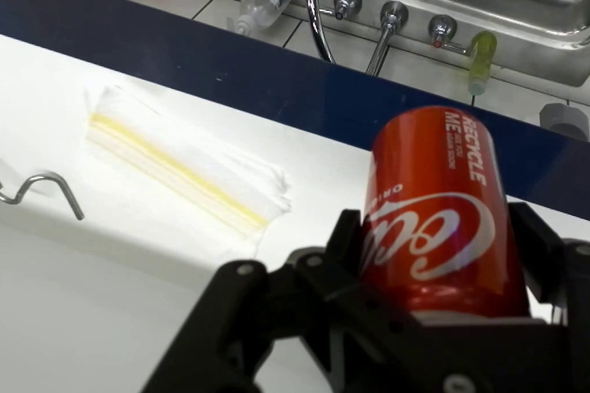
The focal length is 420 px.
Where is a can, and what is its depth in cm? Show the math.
Location: (428, 152)
Edge pixels: (363, 235), (506, 204)
Apparent span = √((506 - 363)² + (235 - 204)²) = 146 px
True span ≈ 5.2 cm
Depth = focal length · true span / apparent span = 420 · 5.2 / 146 = 15.0 cm
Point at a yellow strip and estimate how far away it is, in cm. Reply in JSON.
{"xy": [178, 169], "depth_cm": 32.1}
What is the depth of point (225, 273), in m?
0.11
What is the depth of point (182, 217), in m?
0.38
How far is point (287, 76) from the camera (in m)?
0.28
